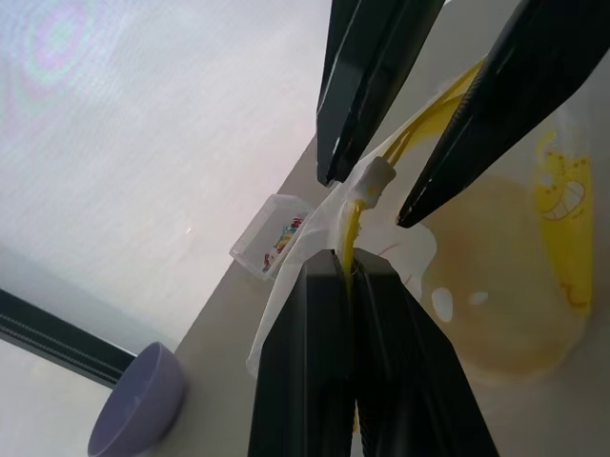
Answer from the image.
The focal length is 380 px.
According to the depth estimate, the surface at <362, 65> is 7.1 cm from the camera.
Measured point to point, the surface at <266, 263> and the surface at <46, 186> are 46.5 cm apart.
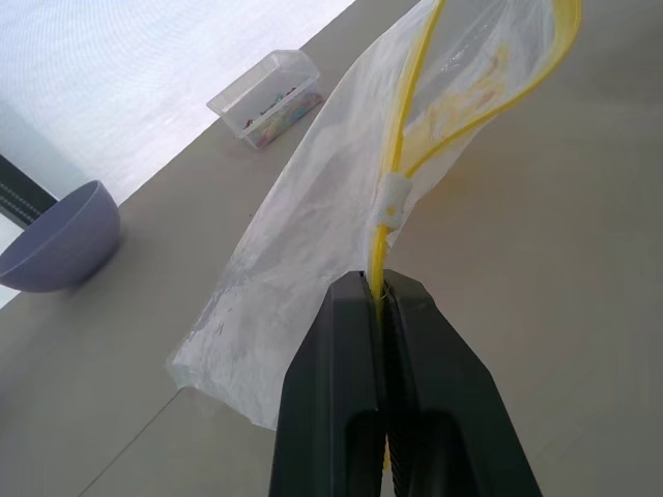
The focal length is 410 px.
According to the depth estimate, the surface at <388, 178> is 8.8 cm from the camera.
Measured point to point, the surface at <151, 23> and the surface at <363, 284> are 77.8 cm apart.
